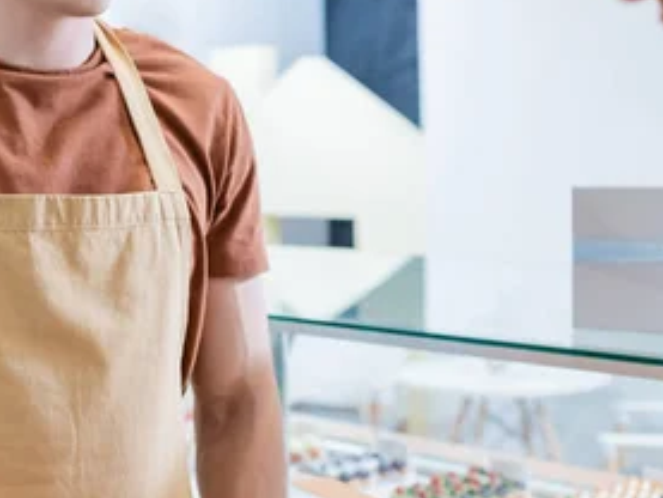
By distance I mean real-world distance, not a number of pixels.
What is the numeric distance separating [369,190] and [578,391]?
3246mm

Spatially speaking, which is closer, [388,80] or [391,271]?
[391,271]

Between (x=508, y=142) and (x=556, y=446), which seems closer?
(x=556, y=446)

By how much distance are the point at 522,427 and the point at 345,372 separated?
62 centimetres

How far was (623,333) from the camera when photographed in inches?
52.1

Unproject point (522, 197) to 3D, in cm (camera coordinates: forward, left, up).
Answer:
(558, -82, 22)

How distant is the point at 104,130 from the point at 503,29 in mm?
4438

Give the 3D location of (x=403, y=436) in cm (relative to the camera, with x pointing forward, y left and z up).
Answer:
(234, -13, -34)

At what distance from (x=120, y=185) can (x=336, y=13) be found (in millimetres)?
7425

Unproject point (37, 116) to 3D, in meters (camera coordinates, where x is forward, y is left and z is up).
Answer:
(1.24, 0.28, 0.13)

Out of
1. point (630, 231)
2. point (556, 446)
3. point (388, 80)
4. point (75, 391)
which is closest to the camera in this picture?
point (75, 391)

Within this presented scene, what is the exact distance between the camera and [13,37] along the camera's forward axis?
124cm

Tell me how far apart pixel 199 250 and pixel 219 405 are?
0.63 ft

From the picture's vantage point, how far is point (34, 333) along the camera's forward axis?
120 cm

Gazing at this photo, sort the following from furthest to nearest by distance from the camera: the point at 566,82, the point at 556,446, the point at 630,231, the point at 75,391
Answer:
the point at 566,82
the point at 556,446
the point at 630,231
the point at 75,391

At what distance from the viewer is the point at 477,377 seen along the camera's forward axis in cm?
278

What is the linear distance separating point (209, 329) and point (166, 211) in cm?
17

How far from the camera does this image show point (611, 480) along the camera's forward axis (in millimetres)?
2211

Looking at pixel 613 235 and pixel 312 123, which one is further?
pixel 312 123

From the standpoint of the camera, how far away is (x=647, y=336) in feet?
4.23

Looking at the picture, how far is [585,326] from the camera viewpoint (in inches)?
54.1

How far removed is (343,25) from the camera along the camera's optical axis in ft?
27.9

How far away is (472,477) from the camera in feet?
6.93
